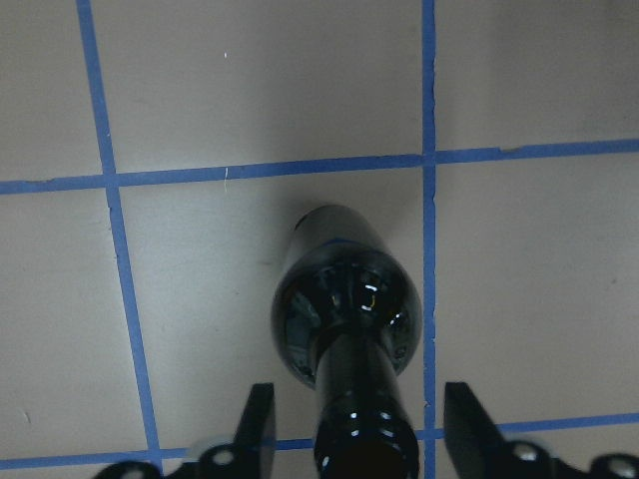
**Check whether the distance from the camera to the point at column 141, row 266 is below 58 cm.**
Yes.

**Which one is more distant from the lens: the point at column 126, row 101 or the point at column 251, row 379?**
The point at column 251, row 379.

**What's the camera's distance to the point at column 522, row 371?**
39.6 cm.

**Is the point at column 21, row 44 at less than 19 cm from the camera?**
No.

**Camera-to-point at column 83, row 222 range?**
35.5 cm.

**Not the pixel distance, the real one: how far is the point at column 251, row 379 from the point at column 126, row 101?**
24.0 cm.

